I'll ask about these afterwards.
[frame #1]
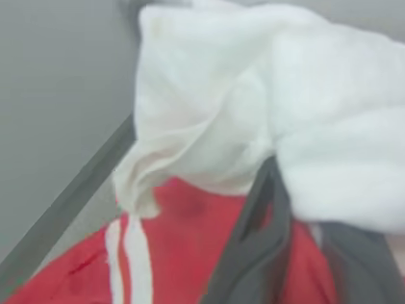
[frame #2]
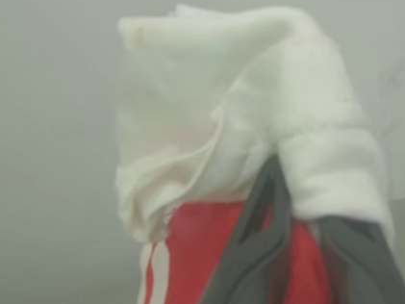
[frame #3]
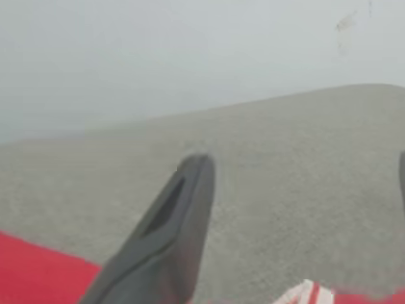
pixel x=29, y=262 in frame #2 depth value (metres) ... 0.575
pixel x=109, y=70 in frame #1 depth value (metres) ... 0.683
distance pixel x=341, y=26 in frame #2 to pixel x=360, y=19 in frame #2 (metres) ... 0.031
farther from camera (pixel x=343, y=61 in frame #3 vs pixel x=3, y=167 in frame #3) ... pixel x=343, y=61 in frame #3
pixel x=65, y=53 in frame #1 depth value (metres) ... 0.618
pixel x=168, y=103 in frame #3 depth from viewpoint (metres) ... 0.662
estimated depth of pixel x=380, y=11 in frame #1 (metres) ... 0.515
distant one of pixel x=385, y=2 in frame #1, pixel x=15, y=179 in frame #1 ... pixel x=15, y=179 in frame #1
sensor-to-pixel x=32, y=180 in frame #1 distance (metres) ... 0.643
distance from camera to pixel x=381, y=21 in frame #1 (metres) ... 0.525
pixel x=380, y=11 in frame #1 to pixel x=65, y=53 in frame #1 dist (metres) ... 0.380
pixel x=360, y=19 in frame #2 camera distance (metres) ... 0.606
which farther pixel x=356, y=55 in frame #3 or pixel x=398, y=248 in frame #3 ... pixel x=356, y=55 in frame #3
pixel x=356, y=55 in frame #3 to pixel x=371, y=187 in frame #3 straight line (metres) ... 0.493
